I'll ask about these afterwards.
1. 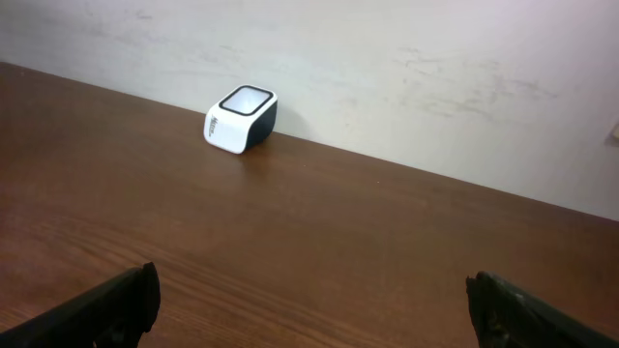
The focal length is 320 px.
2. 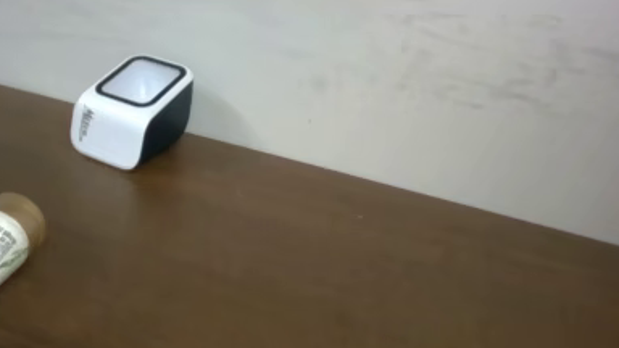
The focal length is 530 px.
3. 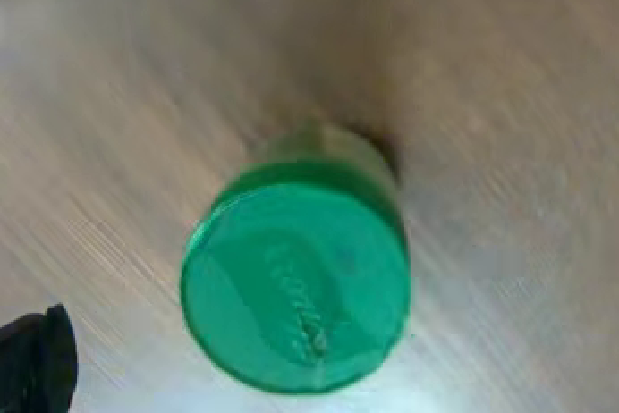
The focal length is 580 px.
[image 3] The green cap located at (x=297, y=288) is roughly 0.061 meters across.
